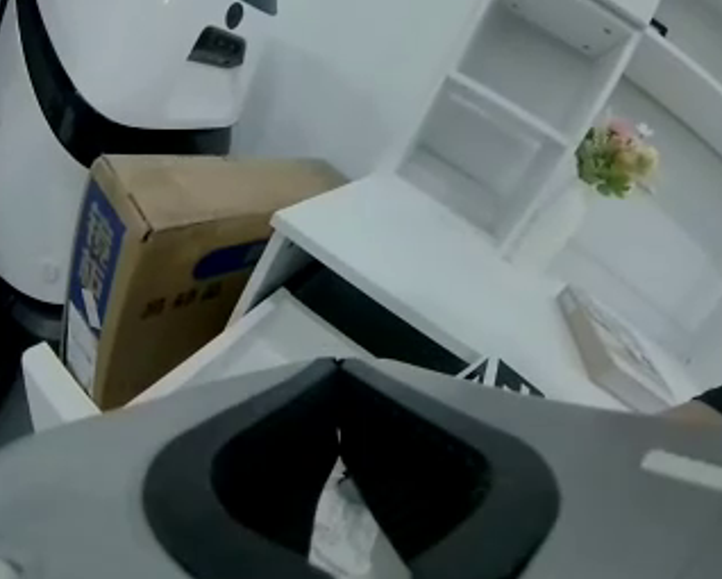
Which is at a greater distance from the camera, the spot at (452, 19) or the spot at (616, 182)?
spot at (452, 19)

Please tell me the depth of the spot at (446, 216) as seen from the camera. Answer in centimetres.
69.1

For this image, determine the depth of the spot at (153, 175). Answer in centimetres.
39.0

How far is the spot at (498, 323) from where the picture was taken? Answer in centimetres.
42.5

